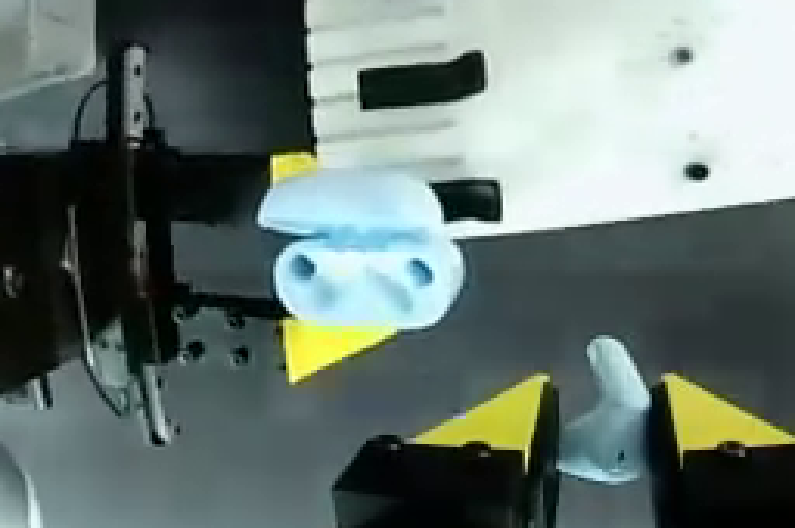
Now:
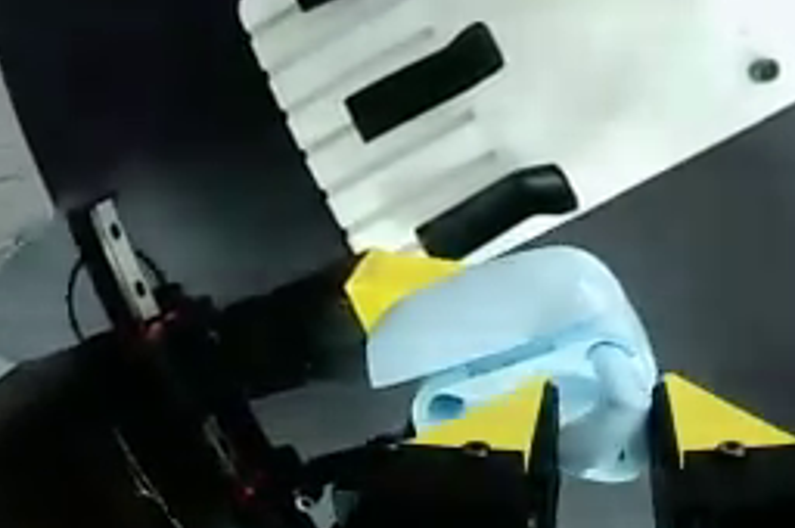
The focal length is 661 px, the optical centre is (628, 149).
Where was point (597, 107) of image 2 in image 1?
[549, 152]
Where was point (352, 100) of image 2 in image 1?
[363, 75]
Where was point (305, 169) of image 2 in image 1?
[308, 115]
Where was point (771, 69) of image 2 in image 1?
[703, 173]
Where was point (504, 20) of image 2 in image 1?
[500, 58]
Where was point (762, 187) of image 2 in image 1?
[664, 271]
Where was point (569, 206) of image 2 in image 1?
[494, 217]
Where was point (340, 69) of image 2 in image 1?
[363, 48]
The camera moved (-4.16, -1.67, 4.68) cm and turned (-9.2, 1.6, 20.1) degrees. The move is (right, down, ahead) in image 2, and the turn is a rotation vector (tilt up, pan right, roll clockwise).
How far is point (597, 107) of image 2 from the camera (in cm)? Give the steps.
In image 1: (549, 152)
Lens distortion: small
Corrected for the turn = (549, 152) rotated by (9.2, -1.6, -20.1) degrees = (517, 78)
Disparity in x = 517 - 597 = -80 px
Pixels from centre = 517 - 628 = -111 px
Depth = (focal length · move right - pixels from centre · move ahead) / disparity = (661 · (-4.16) - (-111) · 4.68) / (-80) = (-2749.76 - (-519.48)) / (-80) = -2230.28 / (-80) = 27.9 cm
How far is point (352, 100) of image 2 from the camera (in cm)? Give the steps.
In image 1: (363, 75)
Lens distortion: too large to triangulate
Estimated depth ≈ 24.7 cm
